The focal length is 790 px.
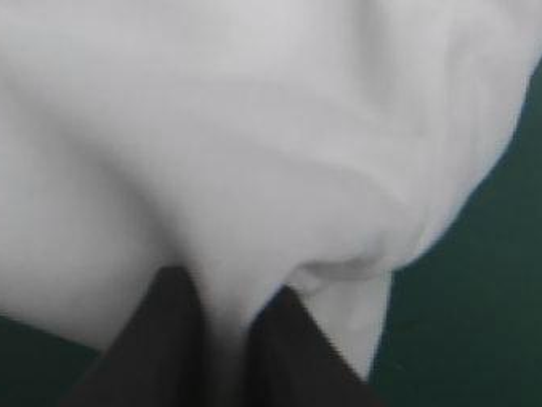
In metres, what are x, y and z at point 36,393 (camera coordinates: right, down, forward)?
(-0.062, 0.050, 0.211)

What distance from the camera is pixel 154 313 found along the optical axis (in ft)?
0.34

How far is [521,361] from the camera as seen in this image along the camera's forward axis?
196mm

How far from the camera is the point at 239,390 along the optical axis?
116 mm

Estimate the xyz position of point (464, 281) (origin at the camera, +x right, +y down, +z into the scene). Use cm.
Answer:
(4.5, 1.8, 19.2)

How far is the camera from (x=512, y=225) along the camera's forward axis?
0.19 metres

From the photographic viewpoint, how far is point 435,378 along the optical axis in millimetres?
200

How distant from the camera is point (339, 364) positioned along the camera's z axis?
0.306 ft

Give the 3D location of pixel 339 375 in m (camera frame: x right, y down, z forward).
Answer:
(0.007, 0.019, 0.091)

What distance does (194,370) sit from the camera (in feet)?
0.35

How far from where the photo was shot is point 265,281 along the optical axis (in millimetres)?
114

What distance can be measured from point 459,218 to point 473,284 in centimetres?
1.6

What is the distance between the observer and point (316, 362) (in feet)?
0.30
